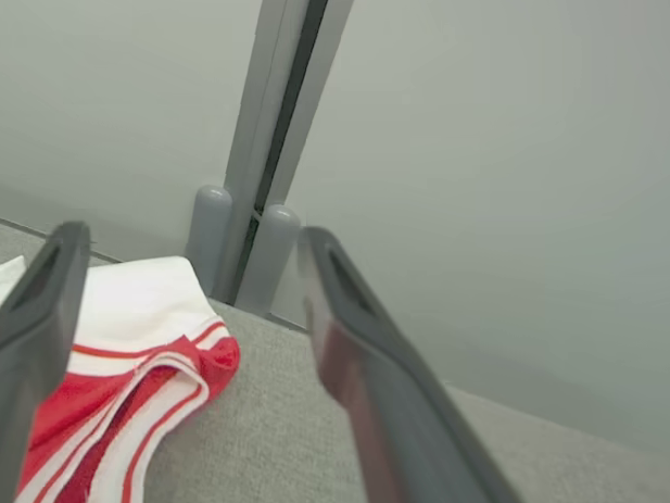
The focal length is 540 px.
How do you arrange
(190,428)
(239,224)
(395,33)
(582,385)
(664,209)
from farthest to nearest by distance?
(582,385), (239,224), (664,209), (395,33), (190,428)

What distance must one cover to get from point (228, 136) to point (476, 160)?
0.685 feet

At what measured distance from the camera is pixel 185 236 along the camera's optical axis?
0.552m

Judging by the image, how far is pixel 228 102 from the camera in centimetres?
44.9

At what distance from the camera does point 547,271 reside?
530 mm

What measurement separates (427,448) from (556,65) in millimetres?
398

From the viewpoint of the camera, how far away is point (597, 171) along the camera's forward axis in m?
0.461

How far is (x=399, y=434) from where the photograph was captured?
7.3cm

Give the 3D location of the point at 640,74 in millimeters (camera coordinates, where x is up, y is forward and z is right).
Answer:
(122, 409, 204)

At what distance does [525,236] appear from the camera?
507mm

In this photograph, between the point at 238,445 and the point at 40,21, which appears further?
the point at 40,21

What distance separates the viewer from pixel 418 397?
0.253 ft

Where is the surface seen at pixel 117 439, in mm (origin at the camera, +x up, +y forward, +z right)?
(-78, 208, -88)

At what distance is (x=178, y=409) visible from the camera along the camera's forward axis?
22.8 cm

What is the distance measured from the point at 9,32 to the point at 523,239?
497 millimetres

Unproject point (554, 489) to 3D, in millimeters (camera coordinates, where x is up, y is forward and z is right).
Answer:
(-112, 289, 101)

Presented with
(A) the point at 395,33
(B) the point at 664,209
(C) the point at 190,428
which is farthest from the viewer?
(B) the point at 664,209

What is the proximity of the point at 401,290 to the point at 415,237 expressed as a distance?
0.070 meters

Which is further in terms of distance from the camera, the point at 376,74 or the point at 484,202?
the point at 484,202

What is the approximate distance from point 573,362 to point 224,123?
42.0cm

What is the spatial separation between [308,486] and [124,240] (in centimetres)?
41.8

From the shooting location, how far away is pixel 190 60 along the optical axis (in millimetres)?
423
